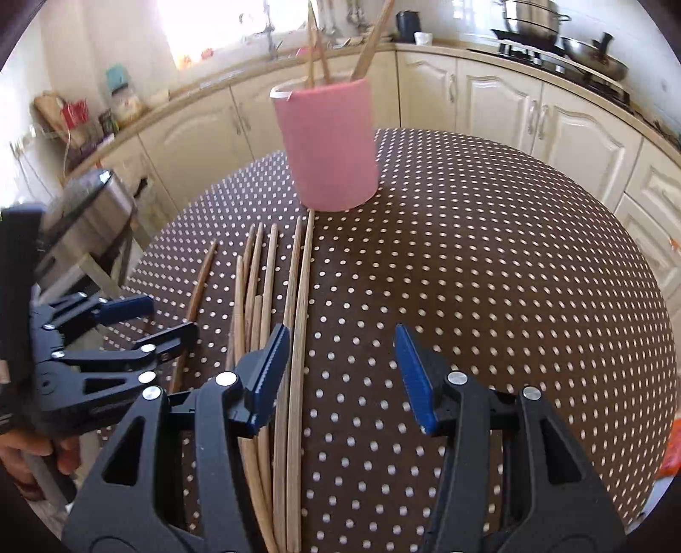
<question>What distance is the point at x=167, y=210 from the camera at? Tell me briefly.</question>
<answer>996 mm from the camera.</answer>
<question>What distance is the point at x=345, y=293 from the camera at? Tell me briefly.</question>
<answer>175 mm from the camera.</answer>
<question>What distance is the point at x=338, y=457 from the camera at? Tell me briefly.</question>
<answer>109 mm from the camera.</answer>
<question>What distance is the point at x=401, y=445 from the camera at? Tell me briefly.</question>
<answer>108 mm from the camera.</answer>
